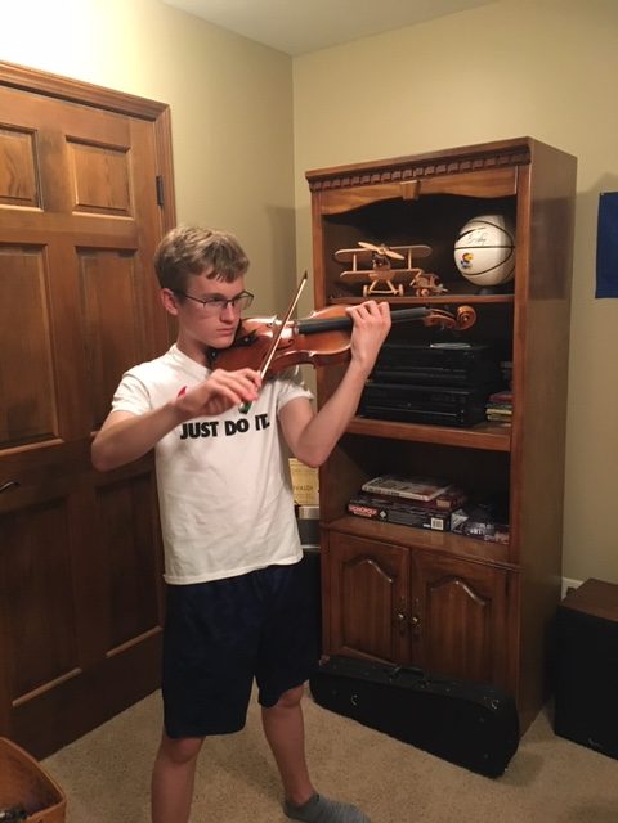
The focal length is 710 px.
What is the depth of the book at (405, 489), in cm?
252.3
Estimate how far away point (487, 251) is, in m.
2.10
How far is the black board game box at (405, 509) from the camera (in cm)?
246.5
